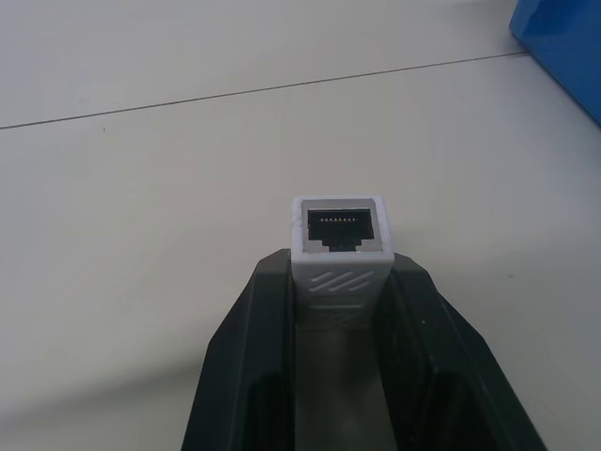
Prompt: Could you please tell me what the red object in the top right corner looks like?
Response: It's actually blue, not red.

Prompt: What's the camera's distance to the white coupler located at [338, 236]?
Response: The depth is 0.077 meters.

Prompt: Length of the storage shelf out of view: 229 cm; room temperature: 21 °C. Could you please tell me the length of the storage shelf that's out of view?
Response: 229 cm

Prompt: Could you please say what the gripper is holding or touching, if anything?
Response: A small white Ethernet coupler.

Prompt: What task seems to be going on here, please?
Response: The gripper seems to be picking up or positioning a small white piece with a network socket.

Prompt: Work out how far the spot at pixel [347, 286] is from the camera's viewpoint.
Response: Roughly 0.078 meters.

